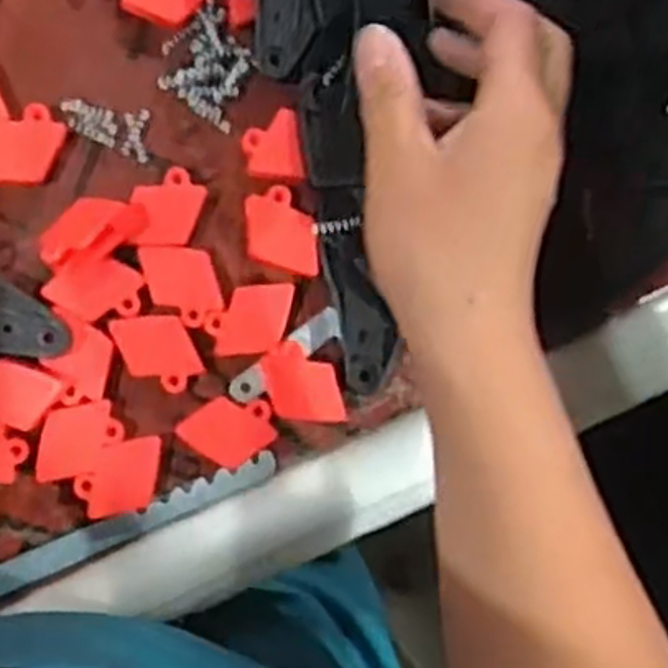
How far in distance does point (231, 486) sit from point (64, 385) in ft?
0.282

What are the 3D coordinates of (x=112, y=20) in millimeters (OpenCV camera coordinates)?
(-99, -140, 474)

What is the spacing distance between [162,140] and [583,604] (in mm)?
266

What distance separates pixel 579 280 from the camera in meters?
0.515

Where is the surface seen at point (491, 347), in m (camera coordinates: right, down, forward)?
(0.051, 0.005, 0.354)

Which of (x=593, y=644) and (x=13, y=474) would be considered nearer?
(x=593, y=644)

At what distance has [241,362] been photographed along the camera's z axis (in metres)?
0.482

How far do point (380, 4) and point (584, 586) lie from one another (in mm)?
245

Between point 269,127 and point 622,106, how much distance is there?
0.169 metres

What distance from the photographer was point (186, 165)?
48.1 centimetres

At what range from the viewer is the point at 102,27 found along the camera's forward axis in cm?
47.3

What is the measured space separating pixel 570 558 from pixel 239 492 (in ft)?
0.559

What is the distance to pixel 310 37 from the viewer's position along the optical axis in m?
0.466

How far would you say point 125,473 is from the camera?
465 mm

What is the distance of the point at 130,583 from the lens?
0.466m

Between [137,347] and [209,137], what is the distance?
10.0 cm

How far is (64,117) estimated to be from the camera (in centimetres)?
46.6

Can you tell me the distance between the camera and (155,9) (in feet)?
1.539

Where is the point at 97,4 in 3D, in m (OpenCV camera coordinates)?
(-0.105, -0.147, 0.473)

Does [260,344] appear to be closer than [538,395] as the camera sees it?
No

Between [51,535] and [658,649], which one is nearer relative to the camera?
[658,649]
